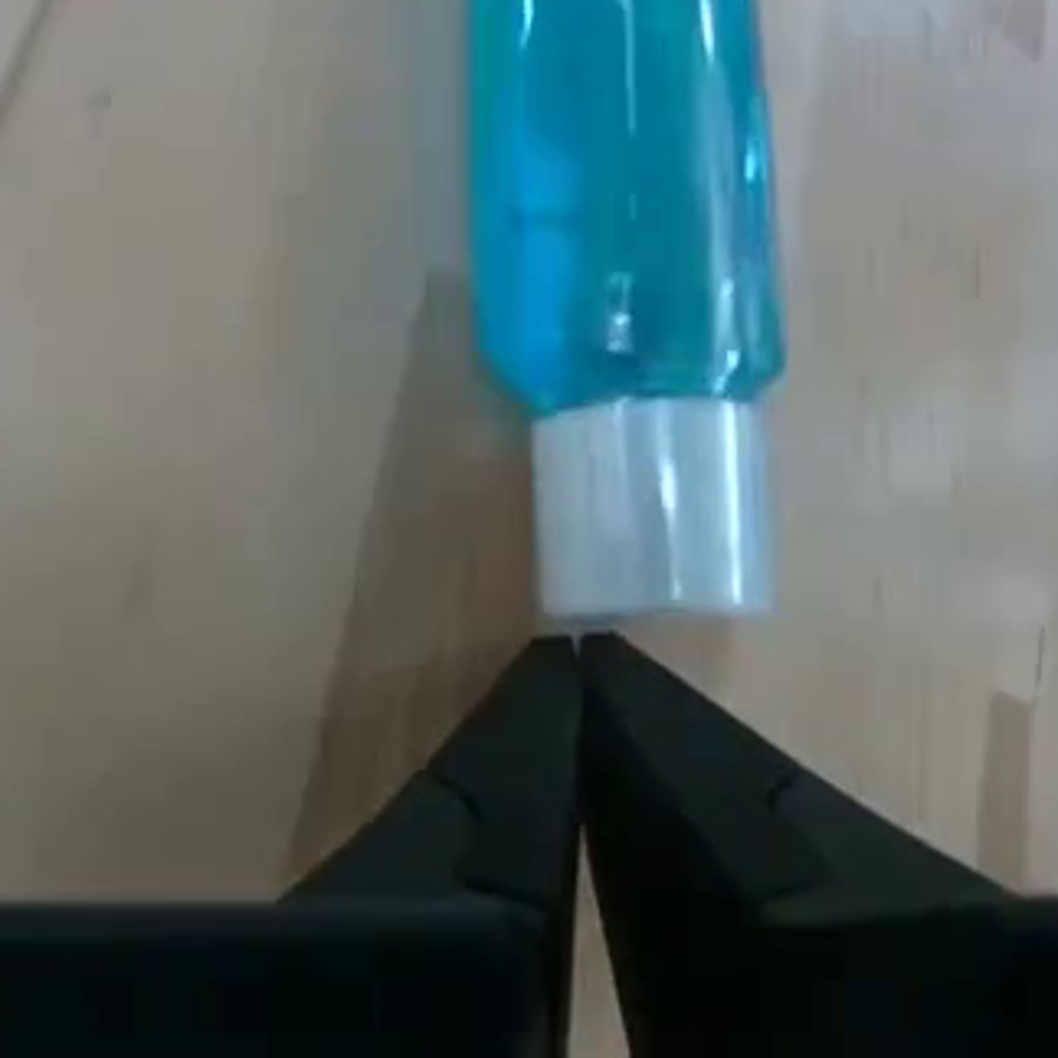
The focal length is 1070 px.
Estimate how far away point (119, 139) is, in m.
0.10
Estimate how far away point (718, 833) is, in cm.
6.5
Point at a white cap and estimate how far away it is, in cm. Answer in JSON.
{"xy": [650, 463], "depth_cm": 9.9}
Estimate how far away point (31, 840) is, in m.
0.09
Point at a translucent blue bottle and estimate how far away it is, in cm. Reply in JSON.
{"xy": [620, 109], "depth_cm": 10.3}
